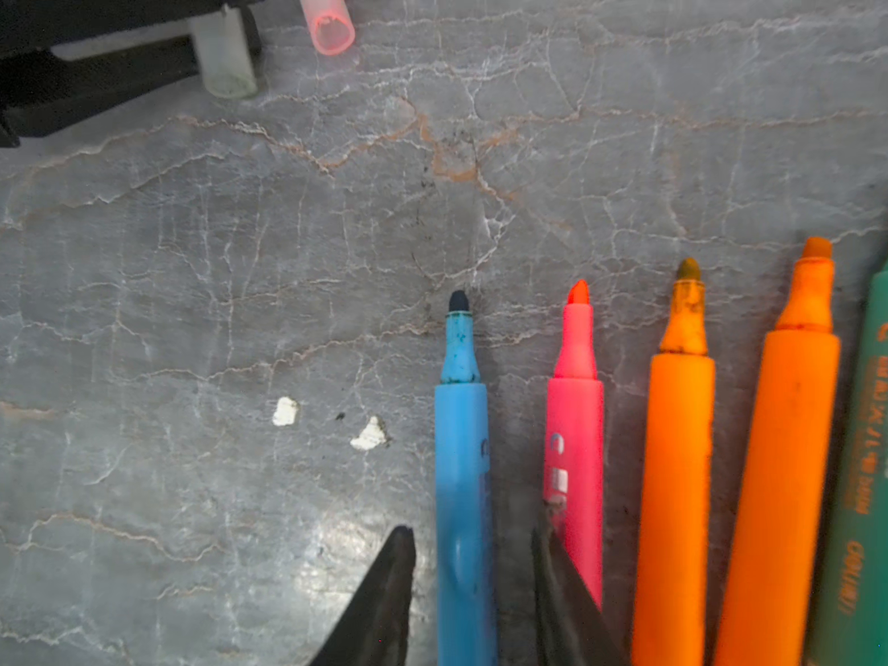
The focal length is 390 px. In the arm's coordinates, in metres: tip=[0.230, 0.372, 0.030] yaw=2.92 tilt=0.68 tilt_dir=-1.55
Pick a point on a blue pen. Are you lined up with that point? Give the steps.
Blue pen: pixel (464, 528)
Where the gripper would land if lowered straight down: (465, 547)
Error right in the image ≈ 0.000 m
Error up in the image ≈ 0.004 m
Image right, in the arm's axes = (cos(yaw), sin(yaw)) = (cos(2.92), sin(2.92)) = (-0.976, 0.220)
Image up, in the arm's axes = (-sin(yaw), cos(yaw)) = (-0.220, -0.976)
Move = error right × image right + error up × image up = 0.000 × (-0.976, 0.220) + 0.004 × (-0.220, -0.976) = (-0.001, -0.004) m
New position = tip + move = (0.230, 0.372) + (-0.001, -0.004) = (0.229, 0.368) m
Distance to move = √((-0.001)² + (-0.004)²) = 0.004 m
Lined up (within 0.02 m)? 0.004 < 0.02, so yes
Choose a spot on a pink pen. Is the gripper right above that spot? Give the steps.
Pink pen: pixel (575, 390)
Where the gripper would land if lowered straight down: (465, 547)
Error right in the image ≈ 0.029 m
Error up in the image ≈ 0.036 m
Image right, in the arm's axes = (cos(yaw), sin(yaw)) = (cos(2.92), sin(2.92)) = (-0.976, 0.220)
Image up, in the arm's axes = (-sin(yaw), cos(yaw)) = (-0.220, -0.976)
Move = error right × image right + error up × image up = 0.029 × (-0.976, 0.220) + 0.036 × (-0.220, -0.976) = (-0.036, -0.029) m
New position = tip + move = (0.230, 0.372) + (-0.036, -0.029) = (0.194, 0.343) m
Distance to move = √((-0.036)² + (-0.029)²) = 0.046 m
Lined up (within 0.02 m)? 0.046 ≥ 0.02, so no
